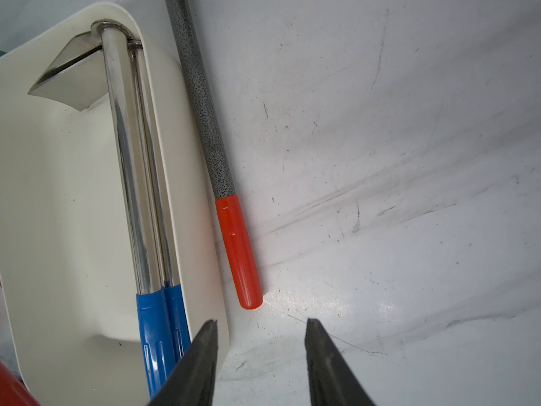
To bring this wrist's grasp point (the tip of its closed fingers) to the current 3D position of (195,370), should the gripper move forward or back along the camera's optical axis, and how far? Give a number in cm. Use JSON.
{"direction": "back", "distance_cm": 2.9}

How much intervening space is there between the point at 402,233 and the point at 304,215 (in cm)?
8.9

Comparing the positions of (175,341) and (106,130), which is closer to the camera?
(175,341)

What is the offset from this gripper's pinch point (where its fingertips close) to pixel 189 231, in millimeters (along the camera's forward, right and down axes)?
(106, -70, -27)

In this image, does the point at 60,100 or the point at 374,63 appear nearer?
the point at 374,63

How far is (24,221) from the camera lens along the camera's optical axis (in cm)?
28.7

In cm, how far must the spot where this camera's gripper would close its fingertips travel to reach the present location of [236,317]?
18.5

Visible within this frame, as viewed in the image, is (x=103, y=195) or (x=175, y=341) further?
(x=103, y=195)

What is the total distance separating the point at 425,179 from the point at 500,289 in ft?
0.338

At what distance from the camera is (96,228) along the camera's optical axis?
30.2 cm

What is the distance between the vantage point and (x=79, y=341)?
1.012 ft

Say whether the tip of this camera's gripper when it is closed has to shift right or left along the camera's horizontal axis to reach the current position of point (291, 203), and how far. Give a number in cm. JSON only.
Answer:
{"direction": "right", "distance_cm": 2.4}

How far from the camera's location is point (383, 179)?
210mm

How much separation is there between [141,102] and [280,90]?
0.444 ft

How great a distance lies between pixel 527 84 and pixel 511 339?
0.629 ft

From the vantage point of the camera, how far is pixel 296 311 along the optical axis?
0.242 meters

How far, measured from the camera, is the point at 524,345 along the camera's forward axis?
19.5cm

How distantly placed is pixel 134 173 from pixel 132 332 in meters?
0.217

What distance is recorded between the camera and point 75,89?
0.821 feet

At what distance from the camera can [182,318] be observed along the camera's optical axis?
8.69 inches

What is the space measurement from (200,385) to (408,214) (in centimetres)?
20.6

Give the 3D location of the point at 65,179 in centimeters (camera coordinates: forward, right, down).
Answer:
(30.9, -28.9, -3.1)

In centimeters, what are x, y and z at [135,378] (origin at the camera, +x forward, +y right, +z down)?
(28.1, -17.2, 20.7)

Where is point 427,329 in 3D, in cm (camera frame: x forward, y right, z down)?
(21.2, 14.3, 10.8)

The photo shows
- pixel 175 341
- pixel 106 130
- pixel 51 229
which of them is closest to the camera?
pixel 175 341

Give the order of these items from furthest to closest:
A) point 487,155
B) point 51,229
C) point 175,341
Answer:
point 51,229
point 175,341
point 487,155

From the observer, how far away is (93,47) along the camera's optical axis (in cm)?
21.7
